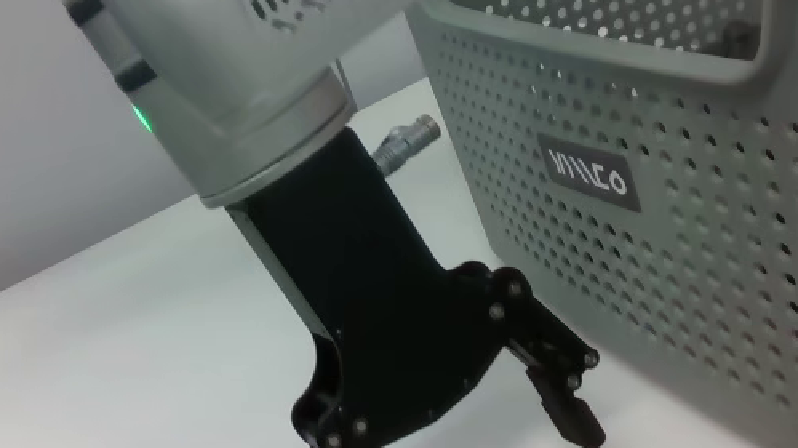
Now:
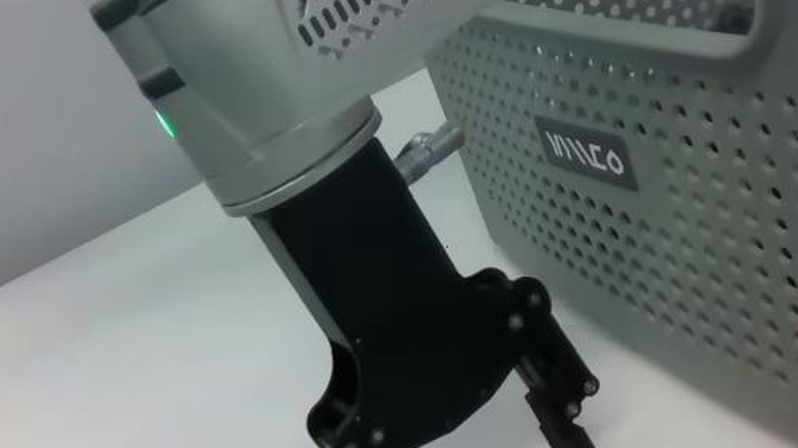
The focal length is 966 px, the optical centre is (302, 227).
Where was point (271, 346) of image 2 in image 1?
[270, 357]
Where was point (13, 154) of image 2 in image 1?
[14, 159]
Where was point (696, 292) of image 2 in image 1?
[698, 313]
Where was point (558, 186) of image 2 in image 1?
[561, 204]
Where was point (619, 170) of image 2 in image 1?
[622, 190]
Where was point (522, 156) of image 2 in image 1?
[524, 172]
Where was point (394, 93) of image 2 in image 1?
[392, 102]
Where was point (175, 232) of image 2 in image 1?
[175, 239]
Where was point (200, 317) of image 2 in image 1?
[200, 326]
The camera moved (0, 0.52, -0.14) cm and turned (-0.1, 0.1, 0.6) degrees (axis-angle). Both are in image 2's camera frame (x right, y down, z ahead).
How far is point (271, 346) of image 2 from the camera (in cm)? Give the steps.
Same point in image 1: (270, 357)
Lens distortion: small
Corrected for the turn = (270, 357) rotated by (0.1, -0.1, -0.6) degrees = (270, 356)
Shift in y = 356 − 346 = 10 px
Pixels from centre = 356 − 227 = 129 px
Depth = (focal length × move down − pixels from centre × move ahead) ÷ shift = (966 × 0.52 − 129 × (-0.14)) ÷ 10 = (502.32 − (-18.06)) ÷ 10 = 520.38 ÷ 10 = 52.0 cm
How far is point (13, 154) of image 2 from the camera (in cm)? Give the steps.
Same point in image 1: (14, 159)
Lens distortion: small
Corrected for the turn = (14, 159) rotated by (0.1, -0.1, -0.6) degrees = (11, 160)
Shift in y = 160 − 154 = 6 px, too small to triangulate
Estimated depth ≈ 78.2 cm
